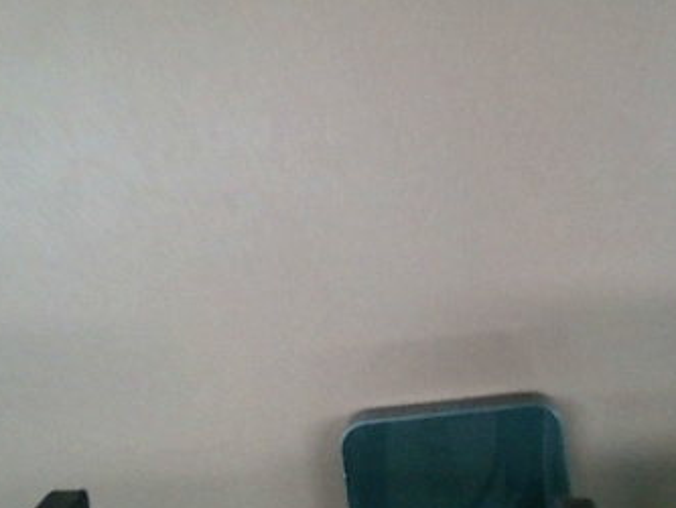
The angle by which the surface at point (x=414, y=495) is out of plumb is 88°.
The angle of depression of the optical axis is 82°.
